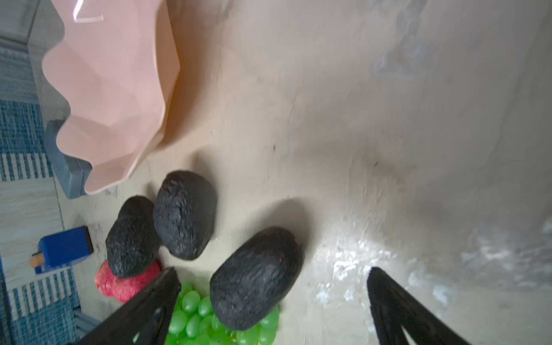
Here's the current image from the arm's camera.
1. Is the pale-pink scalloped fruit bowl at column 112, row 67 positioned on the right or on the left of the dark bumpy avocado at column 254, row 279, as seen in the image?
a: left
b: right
a
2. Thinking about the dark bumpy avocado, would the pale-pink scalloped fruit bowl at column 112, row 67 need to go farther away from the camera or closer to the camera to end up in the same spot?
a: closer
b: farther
a
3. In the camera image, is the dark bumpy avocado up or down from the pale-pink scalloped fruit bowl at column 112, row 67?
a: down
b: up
a
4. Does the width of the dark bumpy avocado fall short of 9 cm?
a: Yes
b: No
a
